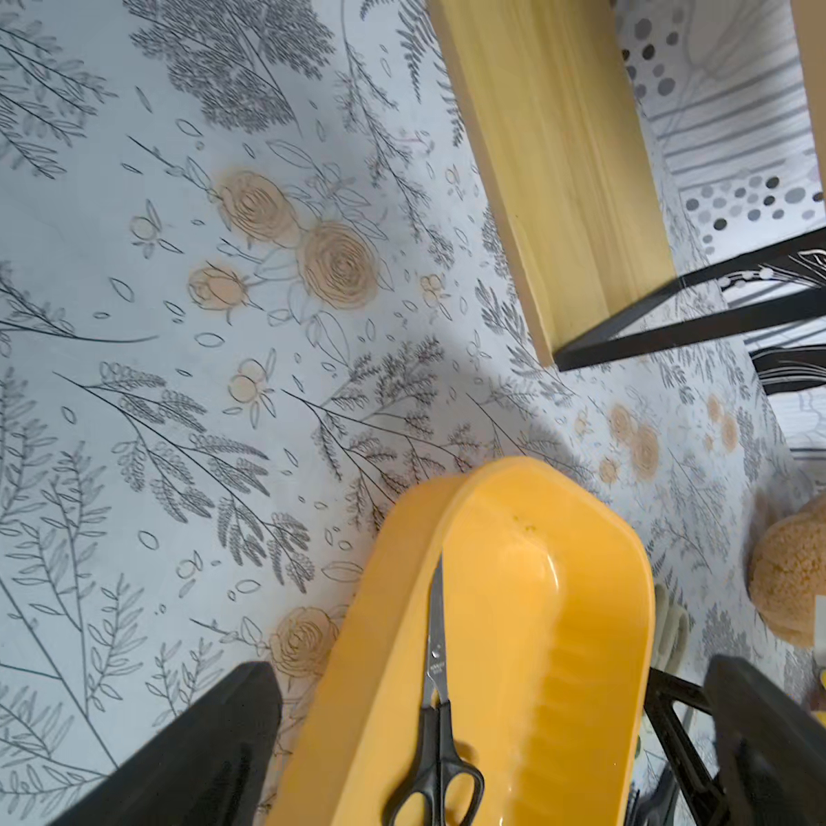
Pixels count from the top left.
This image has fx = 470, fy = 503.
Align with the dark-blue scissors: left or right? Tell me briefly.
Left, judging by the image.
What left-right shift would put the TCP in line with the orange storage box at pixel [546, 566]? Tell me briefly.
Probably 40 mm to the right.
State the up/down offset of the dark-blue scissors from the gripper's pointing line in the end effector's frame. Tell me briefly.
Around 153 mm down, I think.
The orange storage box — how far ahead of the fingertips along the approach axis? Tell me briefly.
Approximately 160 mm.
